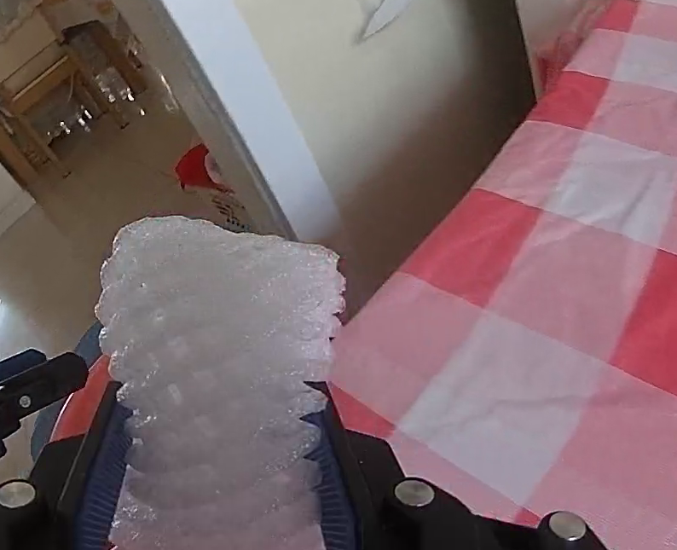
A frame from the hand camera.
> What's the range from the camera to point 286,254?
11.5 centimetres
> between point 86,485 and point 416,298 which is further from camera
point 416,298
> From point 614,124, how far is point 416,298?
14.2 centimetres
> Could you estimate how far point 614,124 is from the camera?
23.6 centimetres
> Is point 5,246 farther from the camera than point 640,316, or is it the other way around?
point 5,246
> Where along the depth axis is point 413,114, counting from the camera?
56.5 centimetres
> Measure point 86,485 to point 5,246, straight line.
221.8 centimetres
